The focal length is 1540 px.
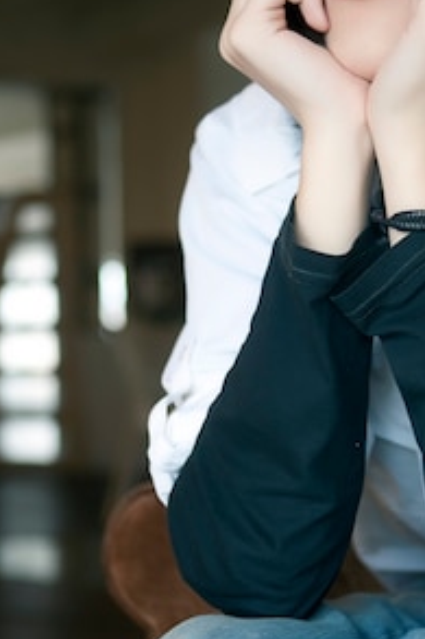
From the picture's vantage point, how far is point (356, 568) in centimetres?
165

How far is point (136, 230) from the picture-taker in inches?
451

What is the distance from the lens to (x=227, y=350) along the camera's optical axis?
132cm

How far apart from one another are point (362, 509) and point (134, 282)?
603cm

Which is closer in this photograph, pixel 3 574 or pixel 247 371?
pixel 247 371

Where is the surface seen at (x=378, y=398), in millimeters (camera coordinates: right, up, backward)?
(141, -67, -1312)

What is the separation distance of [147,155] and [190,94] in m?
0.56

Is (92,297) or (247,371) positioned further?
(92,297)

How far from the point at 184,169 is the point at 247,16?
10.1m

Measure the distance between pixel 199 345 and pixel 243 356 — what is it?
0.16 metres

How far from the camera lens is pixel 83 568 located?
516cm

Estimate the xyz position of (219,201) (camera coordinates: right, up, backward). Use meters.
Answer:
(0.01, 0.11, -1.38)

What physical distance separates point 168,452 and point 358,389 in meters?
0.21

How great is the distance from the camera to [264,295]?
1174 millimetres

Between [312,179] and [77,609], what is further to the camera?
[77,609]

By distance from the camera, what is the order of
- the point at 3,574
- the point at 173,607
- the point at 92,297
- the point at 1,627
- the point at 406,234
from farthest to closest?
the point at 92,297 > the point at 3,574 > the point at 1,627 > the point at 173,607 > the point at 406,234

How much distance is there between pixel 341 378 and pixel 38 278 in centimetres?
982

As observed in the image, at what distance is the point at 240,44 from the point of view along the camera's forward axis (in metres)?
1.26

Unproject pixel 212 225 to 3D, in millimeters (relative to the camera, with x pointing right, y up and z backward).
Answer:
(0, 84, -1388)

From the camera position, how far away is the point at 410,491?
1353 mm

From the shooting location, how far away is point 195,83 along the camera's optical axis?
11.4m

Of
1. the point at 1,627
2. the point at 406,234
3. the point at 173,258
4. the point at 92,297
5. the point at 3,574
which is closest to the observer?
the point at 406,234

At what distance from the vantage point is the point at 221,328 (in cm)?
133
